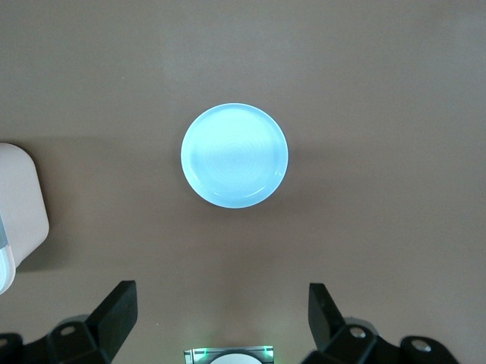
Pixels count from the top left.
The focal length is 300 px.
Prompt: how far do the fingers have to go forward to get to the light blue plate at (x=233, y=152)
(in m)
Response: 0.36 m

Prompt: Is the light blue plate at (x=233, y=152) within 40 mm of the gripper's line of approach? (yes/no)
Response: no

